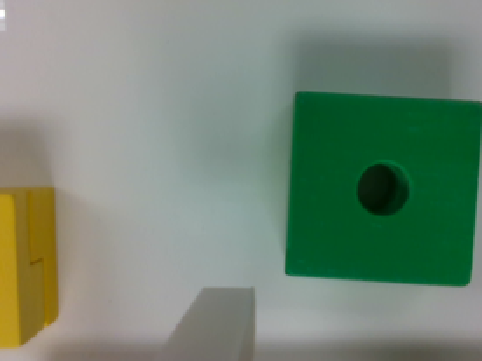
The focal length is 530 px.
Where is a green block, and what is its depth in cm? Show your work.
Location: (385, 168)
Edges: (290, 183), (475, 194)
Span in pixels = sqrt((475 - 290)^2 + (194 - 183)^2) = 185 px
Actual span ≈ 5.9 cm
Distance = focal length * actual span / span in pixels = 530 * 5.9 / 185 = 16.9 cm
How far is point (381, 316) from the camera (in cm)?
20.2
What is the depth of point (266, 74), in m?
0.199
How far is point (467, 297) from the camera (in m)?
0.202
